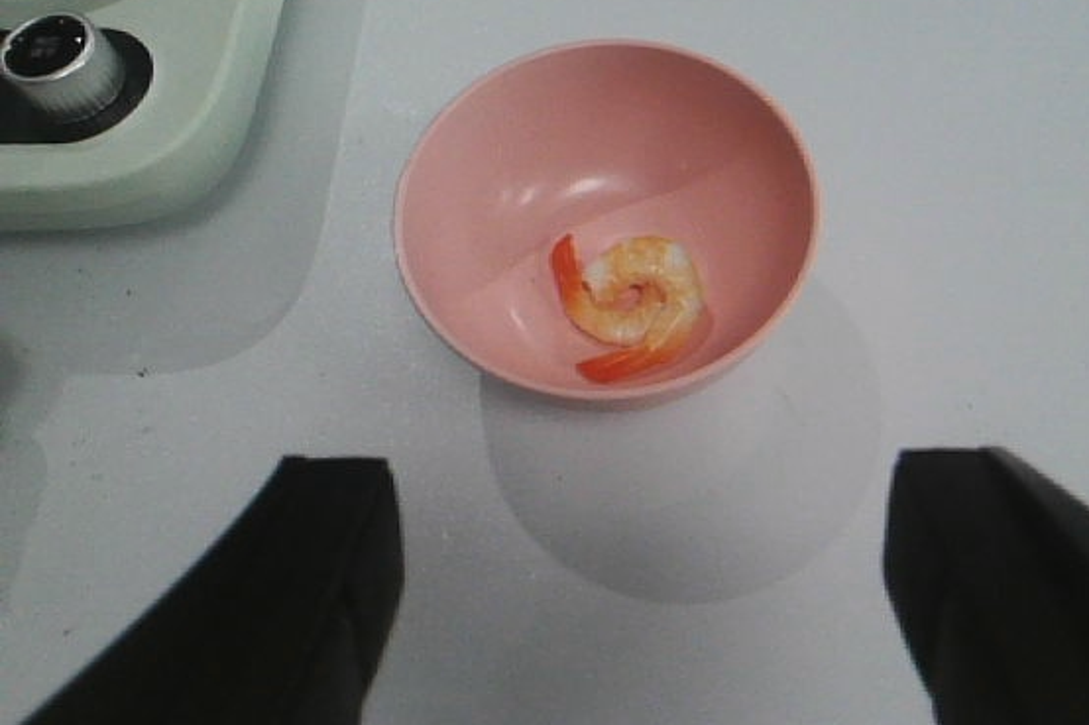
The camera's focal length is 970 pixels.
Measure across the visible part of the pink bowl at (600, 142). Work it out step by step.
Physical size ≈ 13.2 cm
Opposite edges: (396, 222), (816, 222)
Size in pixels = 816 - 396 = 420 px
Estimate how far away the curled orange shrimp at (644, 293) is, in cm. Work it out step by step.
Physical size ≈ 4.8 cm
Opposite edges: (568, 314), (699, 279)
Size in pixels = sqrt((699 - 568)^2 + (314 - 279)^2) = 136 px
Distance from the camera = focal length * physical size / size in pixels = 970 * 4.8 / 136 = 34.2 cm
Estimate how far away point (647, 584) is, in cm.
30.6
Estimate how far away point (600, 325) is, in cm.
33.7
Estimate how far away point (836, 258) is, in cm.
36.3
